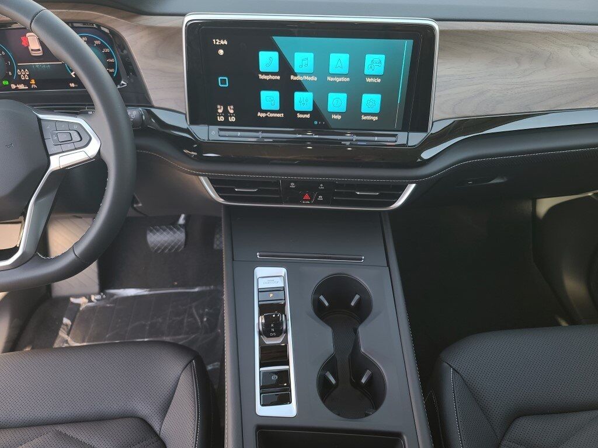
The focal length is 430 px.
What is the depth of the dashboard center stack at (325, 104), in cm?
64.2
